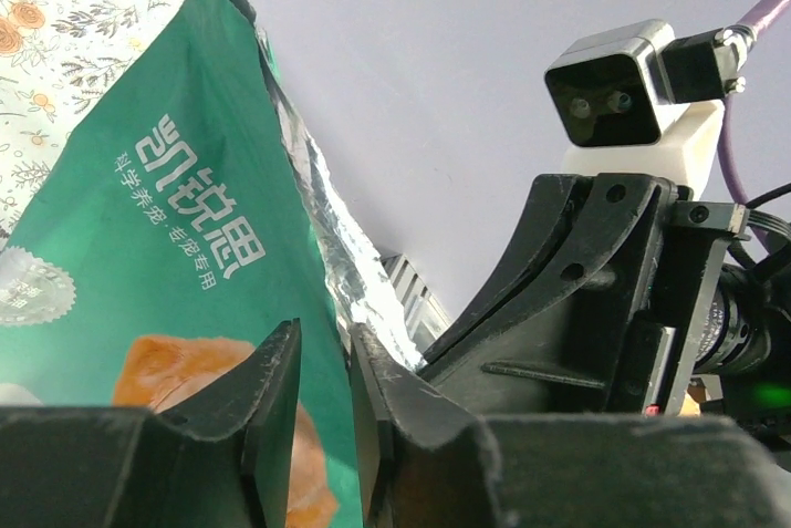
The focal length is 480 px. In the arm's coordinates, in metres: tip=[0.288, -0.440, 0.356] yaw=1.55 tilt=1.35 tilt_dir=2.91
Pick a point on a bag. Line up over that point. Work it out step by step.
Bag: at (156, 266)
Where the gripper would land: (322, 330)
Error right in the picture ≈ -0.034 m
Error up in the picture ≈ 0.028 m
Picture right, in the arm's axes = (cos(yaw), sin(yaw)) = (cos(1.55), sin(1.55)) = (0.021, 1.000)
Picture up, in the arm's axes = (-sin(yaw), cos(yaw)) = (-1.000, 0.021)
Move = error right × picture right + error up × picture up = -0.034 × (0.021, 1.000) + 0.028 × (-1.000, 0.021) = (-0.029, -0.033) m
Target = tip + move = (0.288, -0.440) + (-0.029, -0.033) = (0.259, -0.473) m
Distance to move = √((-0.029)² + (-0.033)²) = 0.044 m
Lined up to begin with (within 0.02 m)? 0.044 ≥ 0.02, so no
